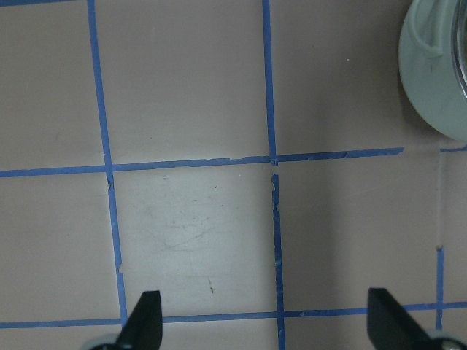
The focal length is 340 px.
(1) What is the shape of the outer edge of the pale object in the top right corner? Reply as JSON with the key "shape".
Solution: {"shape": "round"}
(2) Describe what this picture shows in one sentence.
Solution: A tiled surface with blue lines between the tiles is seen from above, with a pale, rounded object partly in view at the top right and dark gripper fingers at the bottom edge.
(3) In the gripper's frame, what is the left/right and up/down move toward the spot @ column 430, row 87? Roughly is fine.
Solution: Right by 22 cm, then up by 14 cm
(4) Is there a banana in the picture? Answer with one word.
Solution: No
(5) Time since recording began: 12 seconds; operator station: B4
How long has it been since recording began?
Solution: 12 seconds
